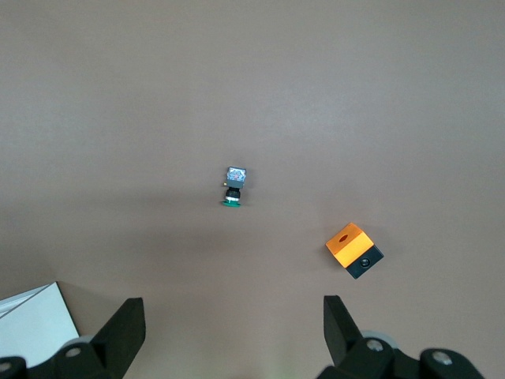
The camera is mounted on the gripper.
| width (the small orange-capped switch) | 2.8 in |
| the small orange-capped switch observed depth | 22.4 in |
